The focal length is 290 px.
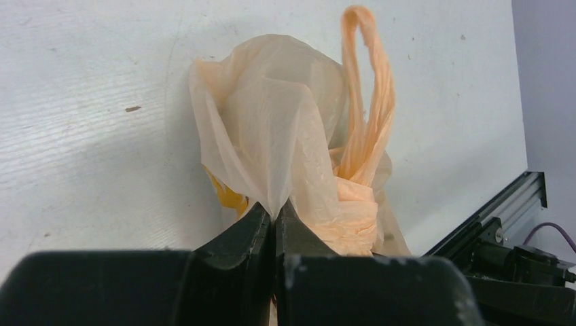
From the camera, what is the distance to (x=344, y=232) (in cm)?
16.6

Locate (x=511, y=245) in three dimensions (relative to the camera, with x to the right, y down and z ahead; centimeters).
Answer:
(49.7, 17.4, 64.2)

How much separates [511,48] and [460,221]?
363 mm

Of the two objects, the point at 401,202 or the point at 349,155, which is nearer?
the point at 349,155

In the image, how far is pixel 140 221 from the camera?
270 millimetres

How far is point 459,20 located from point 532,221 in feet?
1.702

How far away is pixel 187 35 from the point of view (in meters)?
0.278

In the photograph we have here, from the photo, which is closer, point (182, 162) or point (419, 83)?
point (182, 162)

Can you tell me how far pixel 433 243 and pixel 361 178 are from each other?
407 millimetres

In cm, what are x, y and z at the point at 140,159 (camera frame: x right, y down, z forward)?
(-13.2, -0.7, 26.6)

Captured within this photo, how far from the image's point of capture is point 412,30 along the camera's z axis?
0.432 metres

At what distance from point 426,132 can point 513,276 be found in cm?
27.5

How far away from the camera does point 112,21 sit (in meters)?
0.246

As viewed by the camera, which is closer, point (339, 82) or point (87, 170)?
point (339, 82)

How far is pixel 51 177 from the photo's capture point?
0.770 ft

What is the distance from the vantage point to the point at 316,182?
149 mm

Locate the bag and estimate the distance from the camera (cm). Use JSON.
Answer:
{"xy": [285, 122], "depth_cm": 14.9}

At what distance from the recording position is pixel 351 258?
0.103 ft
